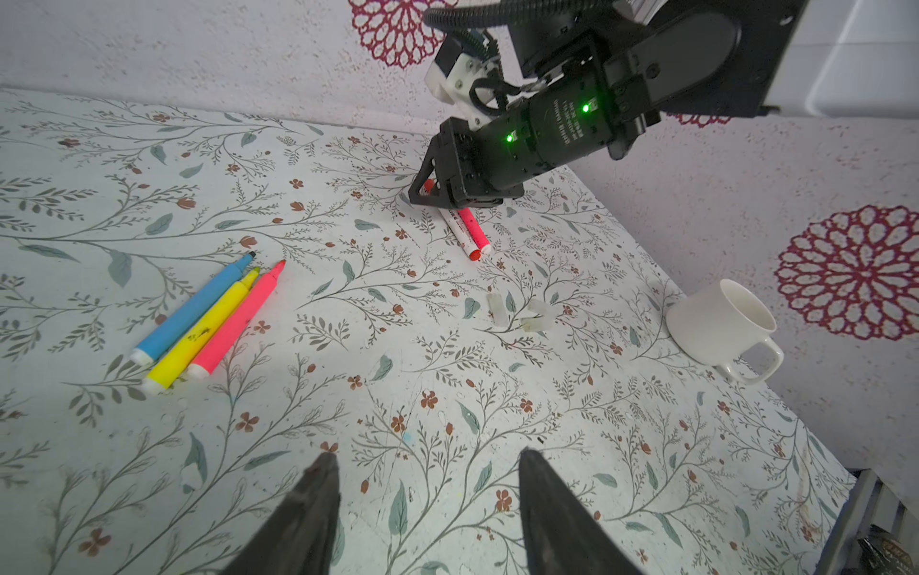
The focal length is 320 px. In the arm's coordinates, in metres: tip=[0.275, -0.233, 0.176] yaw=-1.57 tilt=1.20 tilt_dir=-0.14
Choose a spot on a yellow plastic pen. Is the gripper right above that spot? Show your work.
Yellow plastic pen: at (204, 328)
Going straight down, the gripper lands at: (343, 534)
Gap right in the image: about -0.129 m
Gap up in the image: about 0.118 m
Image right, in the arm's axes = (cos(yaw), sin(yaw)) = (cos(-1.57), sin(-1.57)) = (0.001, -1.000)
Image up, in the arm's axes = (-sin(yaw), cos(yaw)) = (1.000, 0.001)
Move = gap right * image right + gap up * image up = -0.129 * (0.001, -1.000) + 0.118 * (1.000, 0.001) = (0.118, 0.129) m
Target = tip + move = (0.275, -0.233) + (0.118, 0.129) = (0.393, -0.104) m
Length of the move = sqrt(0.118^2 + 0.129^2) = 0.175 m
Lined up (within 0.02 m)? 0.175 >= 0.02, so no
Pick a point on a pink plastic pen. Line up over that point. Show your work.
Pink plastic pen: at (233, 319)
Going straight down, the gripper lands at: (343, 534)
Gap right in the image: about -0.113 m
Gap up in the image: about 0.131 m
Image right, in the arm's axes = (cos(yaw), sin(yaw)) = (cos(-1.57), sin(-1.57)) = (0.001, -1.000)
Image up, in the arm's axes = (-sin(yaw), cos(yaw)) = (1.000, 0.001)
Move = gap right * image right + gap up * image up = -0.113 * (0.001, -1.000) + 0.131 * (1.000, 0.001) = (0.131, 0.113) m
Target = tip + move = (0.275, -0.233) + (0.131, 0.113) = (0.406, -0.120) m
Length of the move = sqrt(0.131^2 + 0.113^2) = 0.173 m
Already lined up (within 0.02 m)? 0.173 >= 0.02, so no
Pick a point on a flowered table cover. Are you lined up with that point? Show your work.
Flowered table cover: at (448, 398)
Going straight down, the gripper lands at: (343, 534)
Gap right in the image: about 0.079 m
Gap up in the image: about 0.098 m
Image right, in the arm's axes = (cos(yaw), sin(yaw)) = (cos(-1.57), sin(-1.57)) = (0.001, -1.000)
Image up, in the arm's axes = (-sin(yaw), cos(yaw)) = (1.000, 0.001)
Move = gap right * image right + gap up * image up = 0.079 * (0.001, -1.000) + 0.098 * (1.000, 0.001) = (0.098, -0.079) m
Target = tip + move = (0.275, -0.233) + (0.098, -0.079) = (0.373, -0.312) m
Length of the move = sqrt(0.098^2 + (-0.079)^2) = 0.126 m
Lined up (within 0.02 m)? 0.126 >= 0.02, so no
